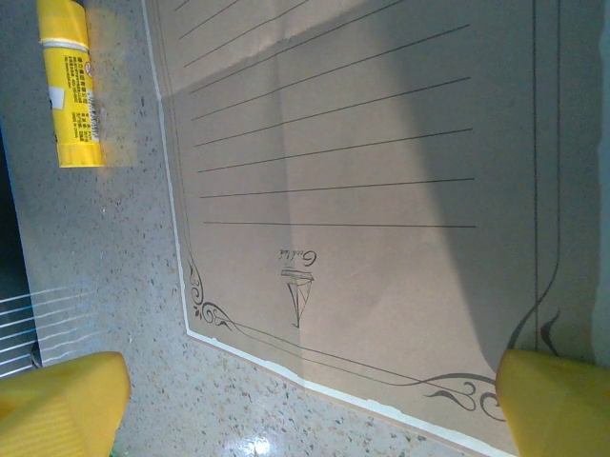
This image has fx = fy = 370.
dist the surface at (306, 59) to the surface at (576, 20)	7.3 centimetres
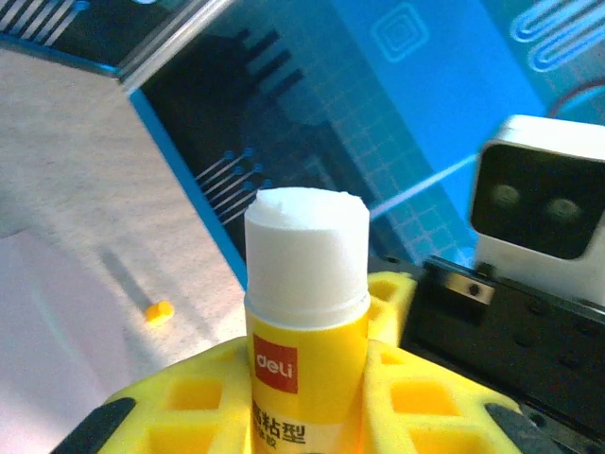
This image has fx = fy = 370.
dist the surface at (141, 396) to the surface at (450, 163)	65.1 centimetres
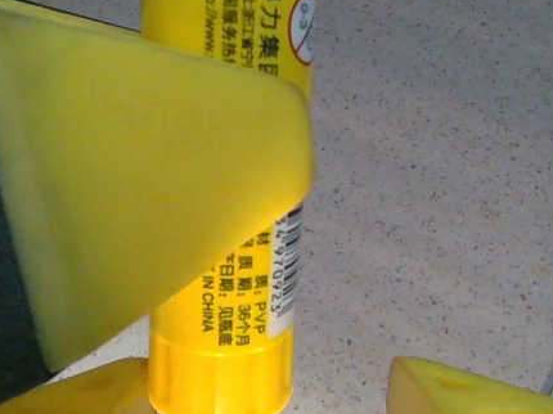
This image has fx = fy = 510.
dist the surface at (463, 397) to the surface at (417, 151)	34.4 centimetres
